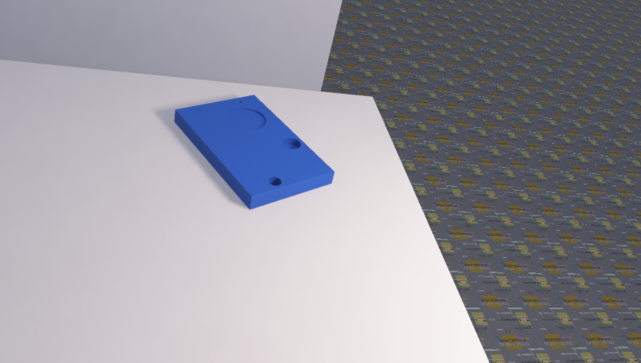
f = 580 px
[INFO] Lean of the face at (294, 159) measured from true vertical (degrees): 90°
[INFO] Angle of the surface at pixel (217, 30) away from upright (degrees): 0°
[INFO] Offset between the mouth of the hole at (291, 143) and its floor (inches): 0.4 inches
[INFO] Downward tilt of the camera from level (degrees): 37°
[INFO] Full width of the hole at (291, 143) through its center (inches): 1.0 inches
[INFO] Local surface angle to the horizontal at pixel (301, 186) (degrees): 89°
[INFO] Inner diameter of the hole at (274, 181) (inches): 0.6 inches
